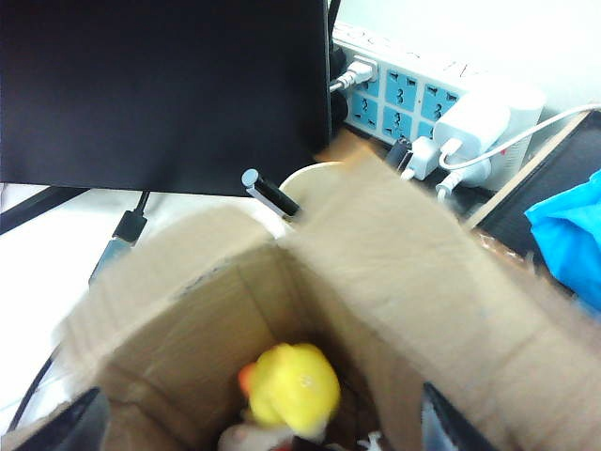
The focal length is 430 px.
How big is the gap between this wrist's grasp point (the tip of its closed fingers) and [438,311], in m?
0.085

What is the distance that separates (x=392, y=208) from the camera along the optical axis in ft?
0.627

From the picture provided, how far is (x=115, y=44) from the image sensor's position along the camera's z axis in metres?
0.260

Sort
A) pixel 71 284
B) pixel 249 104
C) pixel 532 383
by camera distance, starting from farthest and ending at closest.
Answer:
pixel 71 284 > pixel 249 104 > pixel 532 383

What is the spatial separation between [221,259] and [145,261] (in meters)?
0.043

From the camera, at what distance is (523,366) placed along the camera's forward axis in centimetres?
13.8

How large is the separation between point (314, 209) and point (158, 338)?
0.288 feet

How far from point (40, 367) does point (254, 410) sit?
0.198 metres

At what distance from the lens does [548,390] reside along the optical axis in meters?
0.132

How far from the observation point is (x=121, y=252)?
36.8cm

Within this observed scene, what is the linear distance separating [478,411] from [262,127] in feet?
0.710

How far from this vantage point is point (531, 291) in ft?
0.519

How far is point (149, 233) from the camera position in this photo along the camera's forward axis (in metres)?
0.400

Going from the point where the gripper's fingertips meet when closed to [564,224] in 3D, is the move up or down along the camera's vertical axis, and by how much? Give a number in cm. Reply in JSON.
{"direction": "up", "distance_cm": 3.7}

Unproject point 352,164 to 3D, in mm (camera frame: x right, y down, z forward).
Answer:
(23, -29, 210)

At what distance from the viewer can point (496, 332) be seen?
148 millimetres

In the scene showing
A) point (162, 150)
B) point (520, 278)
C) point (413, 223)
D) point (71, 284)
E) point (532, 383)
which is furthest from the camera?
point (71, 284)

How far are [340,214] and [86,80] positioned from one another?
0.206 metres

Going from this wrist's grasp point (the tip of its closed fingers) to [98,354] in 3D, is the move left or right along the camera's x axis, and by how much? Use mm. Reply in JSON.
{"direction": "left", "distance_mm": 72}

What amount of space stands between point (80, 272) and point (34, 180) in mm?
95

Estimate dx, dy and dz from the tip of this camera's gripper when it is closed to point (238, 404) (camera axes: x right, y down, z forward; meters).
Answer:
(-0.027, 0.060, 0.136)

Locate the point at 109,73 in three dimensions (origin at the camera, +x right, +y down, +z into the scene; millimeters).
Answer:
(-127, -97, 278)

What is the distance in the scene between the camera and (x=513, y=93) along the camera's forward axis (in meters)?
0.351

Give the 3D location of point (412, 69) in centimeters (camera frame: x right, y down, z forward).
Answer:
(9.3, -13.5, 37.2)

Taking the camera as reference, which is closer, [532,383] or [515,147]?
[532,383]

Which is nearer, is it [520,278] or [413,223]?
[520,278]

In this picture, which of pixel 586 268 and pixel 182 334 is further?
pixel 182 334
